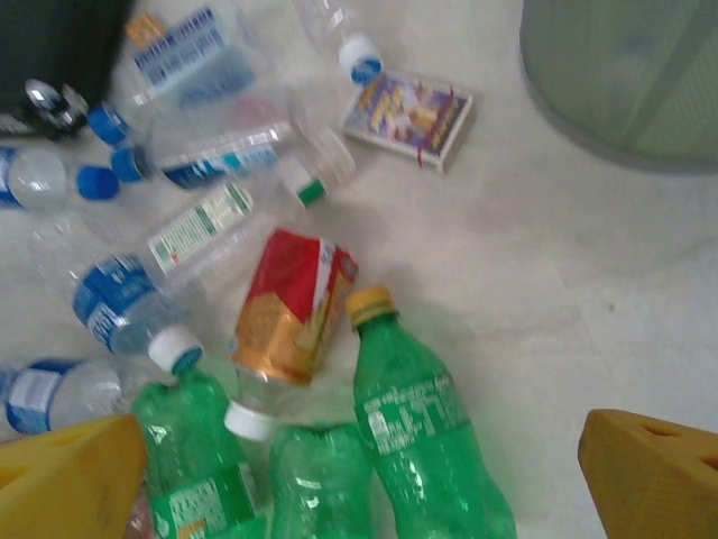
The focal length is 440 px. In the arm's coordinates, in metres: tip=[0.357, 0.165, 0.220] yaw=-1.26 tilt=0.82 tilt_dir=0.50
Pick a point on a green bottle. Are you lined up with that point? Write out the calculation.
Green bottle: pixel (415, 423)
Where the gripper would land if lowered straight down: (417, 429)
Error right in the image ≈ 0.000 m
Error up in the image ≈ 0.002 m
Image right, in the arm's axes = (cos(yaw), sin(yaw)) = (cos(-1.26), sin(-1.26)) = (0.306, -0.952)
Image up, in the arm's axes = (-sin(yaw), cos(yaw)) = (0.952, 0.306)
Move = error right * image right + error up * image up = 0.000 * (0.306, -0.952) + 0.002 * (0.952, 0.306) = (0.002, 0.001) m
Target = tip + move = (0.357, 0.165) + (0.002, 0.001) = (0.359, 0.166) m
Distance to move = sqrt(0.002^2 + 0.001^2) = 0.002 m
Lined up (within 0.02 m)? 0.002 < 0.02, so yes
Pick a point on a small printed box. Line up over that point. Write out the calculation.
Small printed box: pixel (415, 117)
Where the gripper would land if lowered straight down: (417, 429)
Error right in the image ≈ 0.009 m
Error up in the image ≈ 0.218 m
Image right, in the arm's axes = (cos(yaw), sin(yaw)) = (cos(-1.26), sin(-1.26)) = (0.306, -0.952)
Image up, in the arm's axes = (-sin(yaw), cos(yaw)) = (0.952, 0.306)
Move = error right * image right + error up * image up = 0.009 * (0.306, -0.952) + 0.218 * (0.952, 0.306) = (0.210, 0.058) m
Target = tip + move = (0.357, 0.165) + (0.210, 0.058) = (0.567, 0.223) m
Distance to move = sqrt(0.210^2 + 0.058^2) = 0.218 m
Lined up before moving (within 0.02 m)? 0.218 >= 0.02, so no
